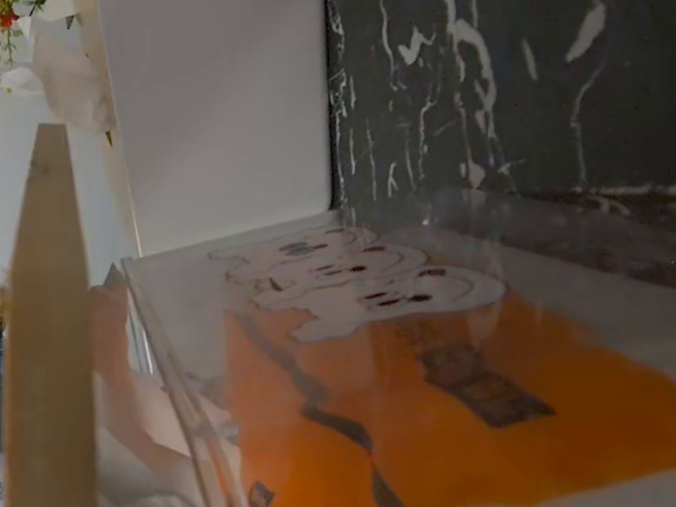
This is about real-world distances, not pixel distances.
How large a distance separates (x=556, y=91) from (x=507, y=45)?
22 millimetres

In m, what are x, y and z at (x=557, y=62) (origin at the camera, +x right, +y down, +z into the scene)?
(0.046, -0.040, 0.206)

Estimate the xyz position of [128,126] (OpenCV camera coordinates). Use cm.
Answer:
(-9.0, -5.4, 30.8)

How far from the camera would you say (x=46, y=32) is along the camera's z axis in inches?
15.09

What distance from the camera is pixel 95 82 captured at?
354 mm

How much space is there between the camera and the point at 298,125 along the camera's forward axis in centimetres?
34.3

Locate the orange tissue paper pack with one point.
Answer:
[436,418]

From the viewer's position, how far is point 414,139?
27.7 cm

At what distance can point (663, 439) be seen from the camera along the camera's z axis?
4.76 inches

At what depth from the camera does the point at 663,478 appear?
0.115 metres

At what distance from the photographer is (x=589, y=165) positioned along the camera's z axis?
0.201m

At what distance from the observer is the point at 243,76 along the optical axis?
0.325 meters

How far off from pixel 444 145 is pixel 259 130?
0.338 ft
